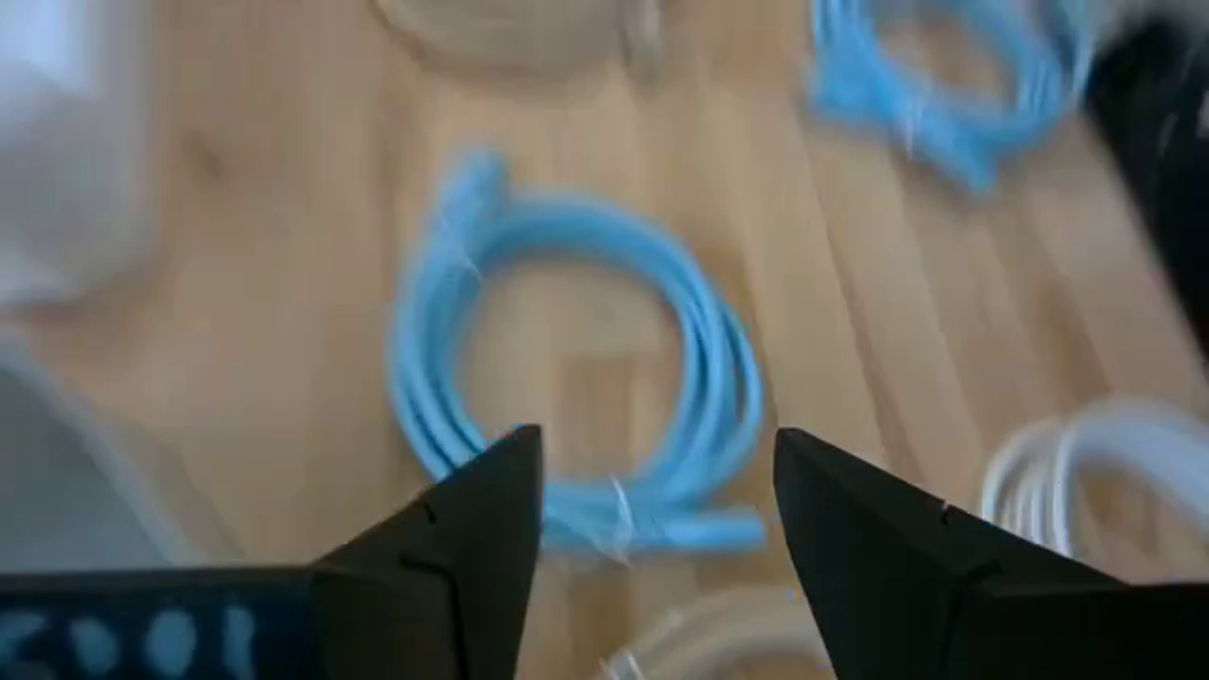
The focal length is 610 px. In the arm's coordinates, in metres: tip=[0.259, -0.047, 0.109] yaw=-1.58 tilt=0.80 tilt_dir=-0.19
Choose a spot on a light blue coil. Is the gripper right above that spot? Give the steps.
Light blue coil: pixel (565, 378)
Spot straight below the gripper: (581, 535)
Error right in the picture ≈ -0.008 m
Error up in the picture ≈ 0.055 m
Picture right, in the arm's axes = (cos(yaw), sin(yaw)) = (cos(-1.58), sin(-1.58)) = (-0.009, -1.000)
Picture up, in the arm's axes = (-sin(yaw), cos(yaw)) = (1.000, -0.009)
Move = error right × picture right + error up × picture up = -0.008 × (-0.009, -1.000) + 0.055 × (1.000, -0.009) = (0.055, 0.008) m
Goal = tip + move = (0.259, -0.047) + (0.055, 0.008) = (0.314, -0.039) m
Length of the move = √(0.055² + 0.008²) = 0.056 m
Lined up (within 0.02 m)? 0.056 ≥ 0.02, so no
